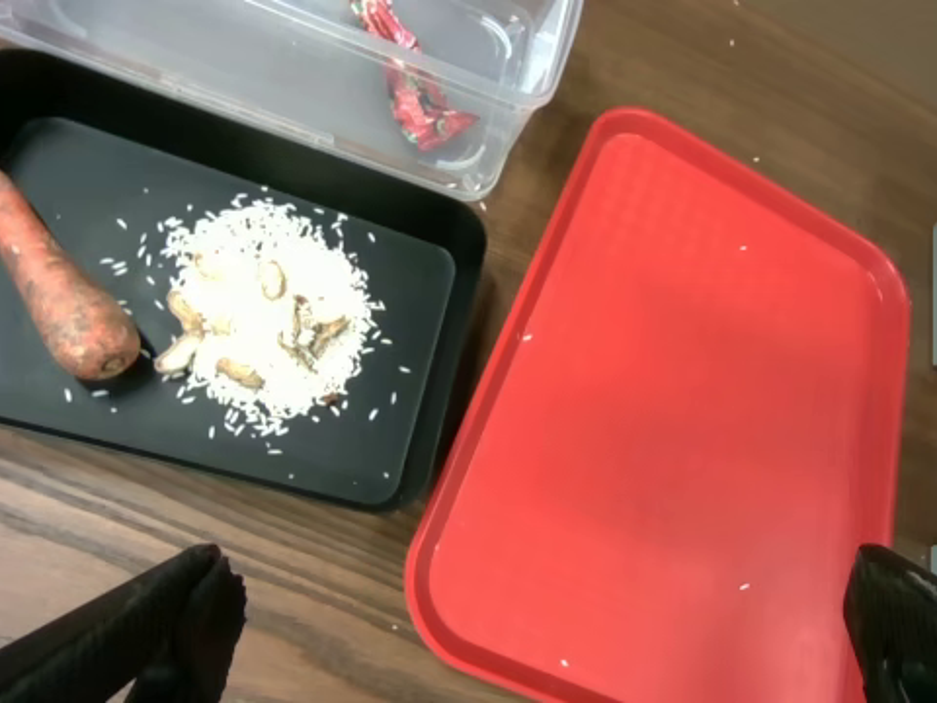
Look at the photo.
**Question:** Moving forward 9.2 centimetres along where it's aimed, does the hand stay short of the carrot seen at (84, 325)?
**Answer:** Yes

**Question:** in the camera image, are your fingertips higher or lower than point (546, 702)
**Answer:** Higher

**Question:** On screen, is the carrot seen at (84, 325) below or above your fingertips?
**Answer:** Above

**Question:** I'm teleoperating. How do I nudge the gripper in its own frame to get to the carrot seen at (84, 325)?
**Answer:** 20.8 centimetres left; 4.2 centimetres down; 19.0 centimetres forward

